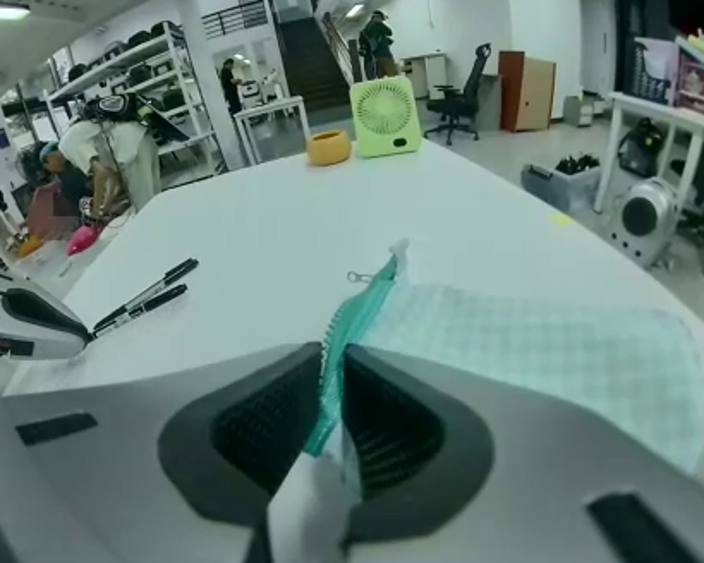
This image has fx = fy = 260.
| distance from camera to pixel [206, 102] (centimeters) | 248.6 |
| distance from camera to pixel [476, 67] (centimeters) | 204.3 |
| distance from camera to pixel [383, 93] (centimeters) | 43.9 |
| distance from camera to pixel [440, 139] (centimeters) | 263.4 |
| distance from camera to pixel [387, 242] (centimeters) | 28.3 |
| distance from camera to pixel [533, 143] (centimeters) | 223.3 |
